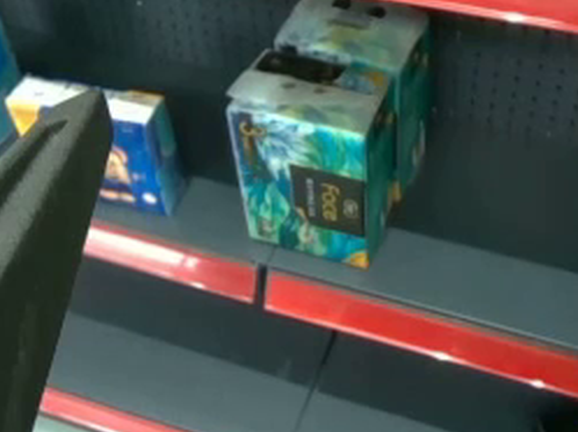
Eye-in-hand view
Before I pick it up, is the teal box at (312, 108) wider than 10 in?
No
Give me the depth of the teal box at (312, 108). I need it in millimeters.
Roughly 652 mm from the viewpoint.
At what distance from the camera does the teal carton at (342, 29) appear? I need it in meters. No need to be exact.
Maybe 0.73 m.
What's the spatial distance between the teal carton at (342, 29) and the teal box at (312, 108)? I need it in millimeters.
Just about 118 mm.
